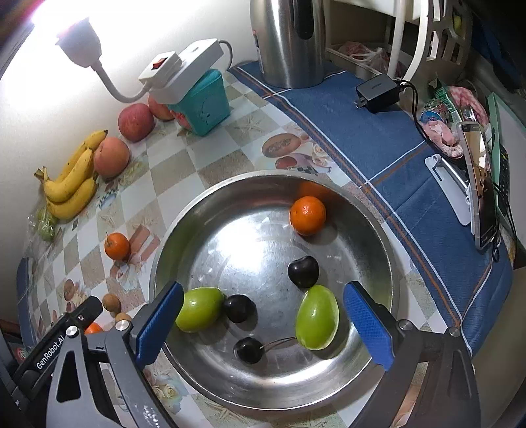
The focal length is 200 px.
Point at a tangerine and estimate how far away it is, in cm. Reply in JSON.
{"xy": [307, 216], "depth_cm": 17.5}
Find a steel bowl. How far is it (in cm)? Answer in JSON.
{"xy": [273, 173], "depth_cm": 19.4}
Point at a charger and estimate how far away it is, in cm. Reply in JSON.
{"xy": [376, 92], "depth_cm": 21.8}
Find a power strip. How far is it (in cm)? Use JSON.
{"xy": [185, 68], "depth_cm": 17.0}
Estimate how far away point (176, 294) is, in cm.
9.7
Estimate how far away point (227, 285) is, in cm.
19.5
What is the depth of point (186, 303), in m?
0.161
